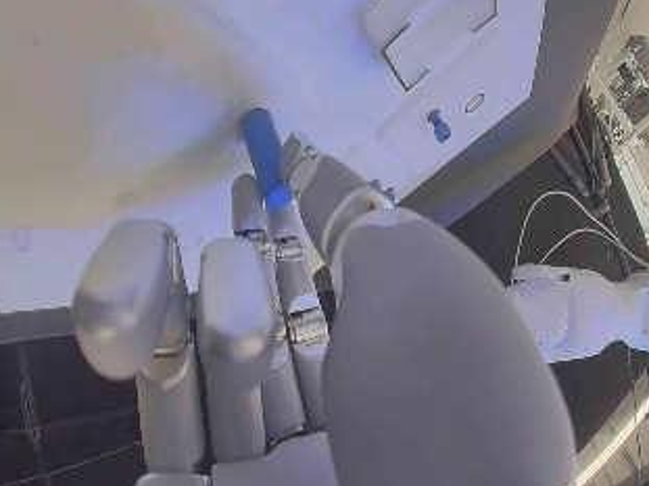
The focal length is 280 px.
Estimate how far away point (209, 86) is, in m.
0.11
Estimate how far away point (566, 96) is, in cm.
35.6
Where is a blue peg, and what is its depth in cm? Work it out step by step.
Location: (266, 157)
Opposite edges: (252, 111), (282, 207)
Span in the image = √((282 − 252)² + (207 − 111)²) = 101 px
Actual span ≈ 4.3 cm
Depth = focal length × actual span ÷ span in the image = 280 × 4.3 ÷ 101 = 11.9 cm
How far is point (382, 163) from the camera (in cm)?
25.3
